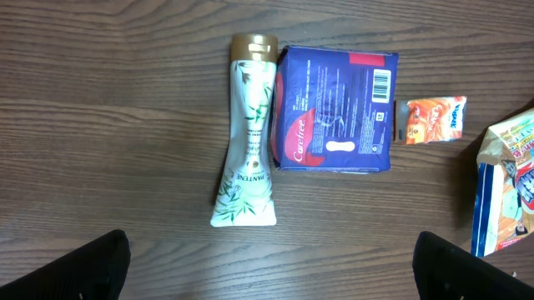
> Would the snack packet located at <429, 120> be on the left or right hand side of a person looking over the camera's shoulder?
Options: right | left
right
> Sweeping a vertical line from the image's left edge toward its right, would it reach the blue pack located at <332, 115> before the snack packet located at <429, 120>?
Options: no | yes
yes
